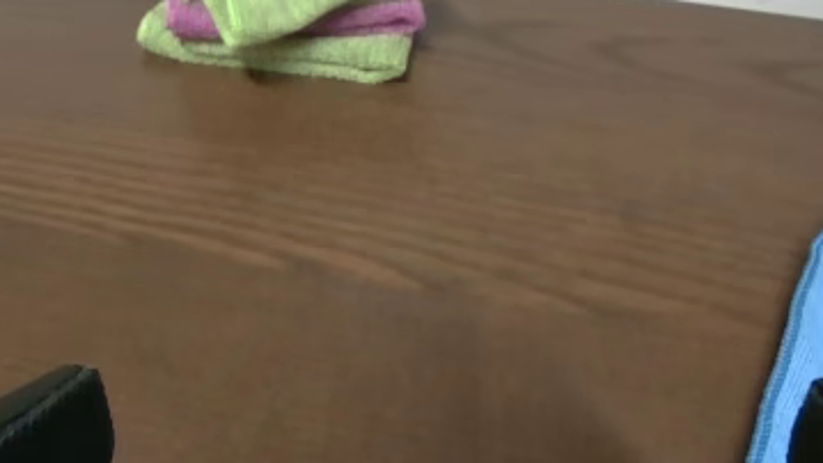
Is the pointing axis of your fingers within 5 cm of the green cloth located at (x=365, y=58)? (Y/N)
N
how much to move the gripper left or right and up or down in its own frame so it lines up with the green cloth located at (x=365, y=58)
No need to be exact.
5 cm left, 8 cm down
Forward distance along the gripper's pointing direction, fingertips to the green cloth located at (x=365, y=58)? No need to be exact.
37 cm
